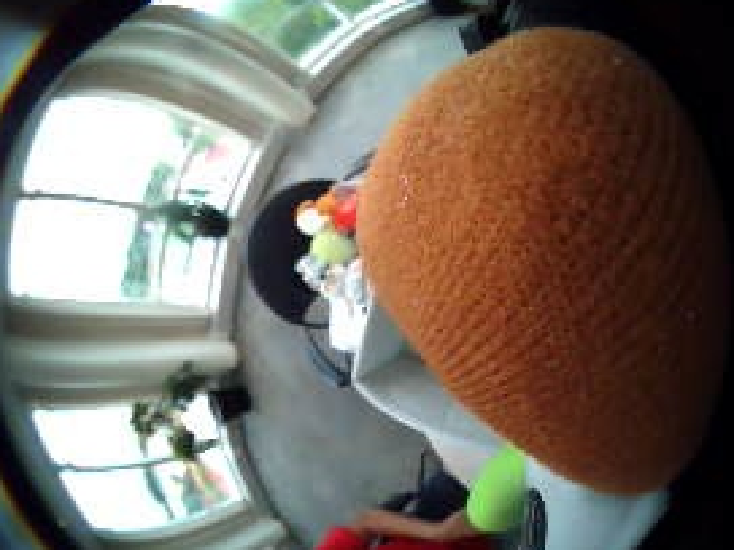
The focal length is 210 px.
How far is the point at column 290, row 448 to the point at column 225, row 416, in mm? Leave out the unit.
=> 539
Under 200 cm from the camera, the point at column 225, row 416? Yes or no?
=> Yes.
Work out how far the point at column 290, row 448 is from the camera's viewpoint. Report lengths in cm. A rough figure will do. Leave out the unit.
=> 112
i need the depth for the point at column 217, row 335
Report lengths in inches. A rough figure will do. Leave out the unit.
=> 56
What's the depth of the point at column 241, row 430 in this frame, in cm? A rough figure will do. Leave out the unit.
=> 140
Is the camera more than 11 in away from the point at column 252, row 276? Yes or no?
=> Yes.
